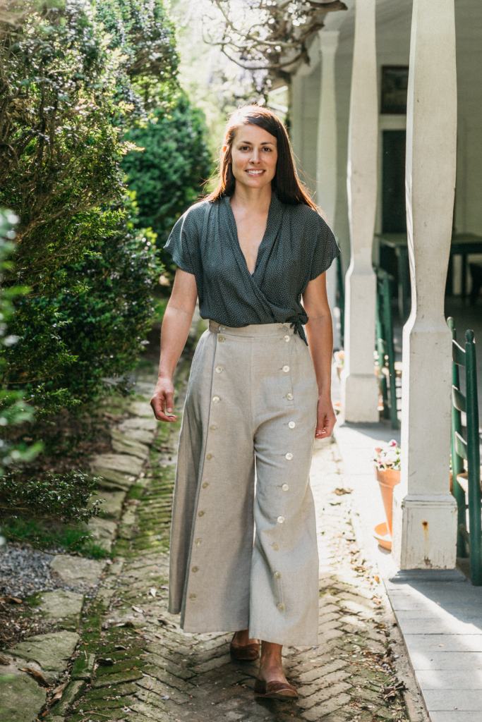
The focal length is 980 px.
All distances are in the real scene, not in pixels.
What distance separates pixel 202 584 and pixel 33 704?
2.46ft

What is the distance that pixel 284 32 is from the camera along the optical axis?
360 inches

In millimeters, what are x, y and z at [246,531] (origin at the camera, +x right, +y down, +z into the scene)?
(22, 660, 3791)

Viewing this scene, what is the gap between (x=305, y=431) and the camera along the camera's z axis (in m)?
3.61

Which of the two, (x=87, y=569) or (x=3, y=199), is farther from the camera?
(x=87, y=569)

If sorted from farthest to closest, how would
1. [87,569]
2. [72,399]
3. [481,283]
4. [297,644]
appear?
1. [481,283]
2. [87,569]
3. [72,399]
4. [297,644]

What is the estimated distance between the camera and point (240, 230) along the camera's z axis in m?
3.66

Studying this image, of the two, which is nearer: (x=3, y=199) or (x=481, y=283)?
(x=3, y=199)

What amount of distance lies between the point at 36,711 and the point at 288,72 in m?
10.1

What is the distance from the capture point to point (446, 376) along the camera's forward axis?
177 inches

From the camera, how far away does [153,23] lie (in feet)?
17.0

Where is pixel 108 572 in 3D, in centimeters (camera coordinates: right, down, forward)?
(-70, 111, 514)

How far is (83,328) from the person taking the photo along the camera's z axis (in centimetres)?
582

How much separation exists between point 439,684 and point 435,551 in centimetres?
100

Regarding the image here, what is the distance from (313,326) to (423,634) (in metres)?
1.37

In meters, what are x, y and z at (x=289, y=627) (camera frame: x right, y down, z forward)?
(0.18, 0.97, 3.55)

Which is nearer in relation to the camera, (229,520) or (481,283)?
(229,520)

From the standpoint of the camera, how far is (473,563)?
445 centimetres

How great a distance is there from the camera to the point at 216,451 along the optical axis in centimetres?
367

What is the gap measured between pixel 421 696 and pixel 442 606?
2.35 feet

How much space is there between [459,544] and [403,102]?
943 cm

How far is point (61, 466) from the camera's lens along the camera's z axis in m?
6.47

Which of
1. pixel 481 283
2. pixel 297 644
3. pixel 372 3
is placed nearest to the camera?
pixel 297 644
